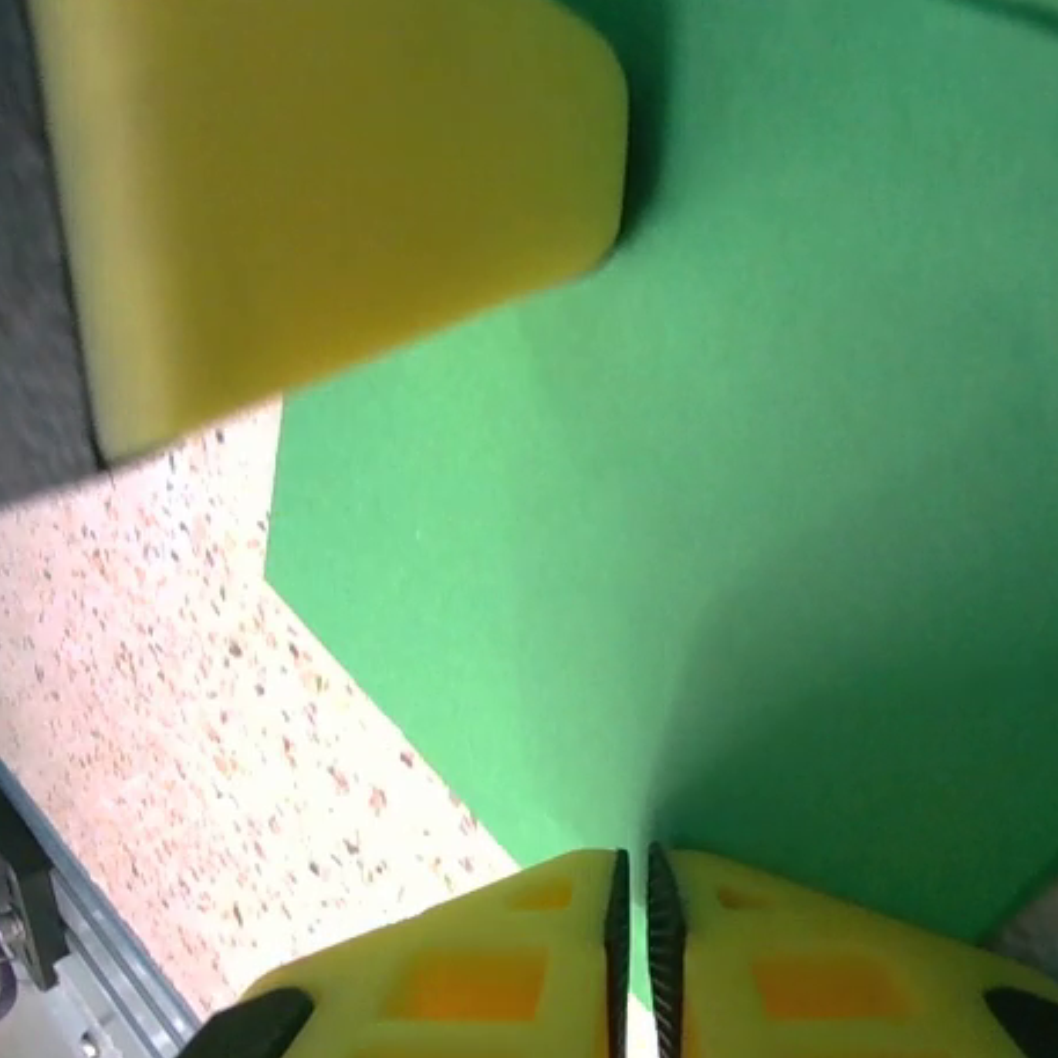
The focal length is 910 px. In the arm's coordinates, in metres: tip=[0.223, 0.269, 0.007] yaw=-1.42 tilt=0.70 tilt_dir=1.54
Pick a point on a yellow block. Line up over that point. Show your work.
Yellow block: at (306, 179)
Spot straight below the gripper: (652, 887)
Gap right in the picture ≈ 0.003 m
Gap up in the picture ≈ 0.067 m
Picture right, in the arm's axes = (cos(yaw), sin(yaw)) = (cos(-1.42), sin(-1.42)) = (0.150, -0.989)
Picture up, in the arm's axes = (-sin(yaw), cos(yaw)) = (0.989, 0.150)
Move = gap right * picture right + gap up * picture up = 0.003 * (0.150, -0.989) + 0.067 * (0.989, 0.150) = (0.067, 0.007) m
Goal = tip + move = (0.223, 0.269) + (0.067, 0.007) = (0.290, 0.276) m
Distance to move = sqrt(0.067^2 + 0.007^2) = 0.067 m
Lined up before moving (within 0.02 m)? 0.067 >= 0.02, so no
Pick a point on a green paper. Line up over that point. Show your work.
Green paper: at (829, 538)
Spot straight below the gripper: (652, 887)
Gap right in the picture ≈ 0.019 m
Gap up in the picture ≈ 0.043 m
Picture right, in the arm's axes = (cos(yaw), sin(yaw)) = (cos(-1.42), sin(-1.42)) = (0.150, -0.989)
Picture up, in the arm's axes = (-sin(yaw), cos(yaw)) = (0.989, 0.150)
Move = gap right * picture right + gap up * picture up = 0.019 * (0.150, -0.989) + 0.043 * (0.989, 0.150) = (0.045, -0.012) m
Goal = tip + move = (0.223, 0.269) + (0.045, -0.012) = (0.268, 0.257) m
Distance to move = sqrt(0.045^2 + (-0.012)^2) = 0.047 m
Lined up before moving (within 0.02 m)? 0.047 >= 0.02, so no
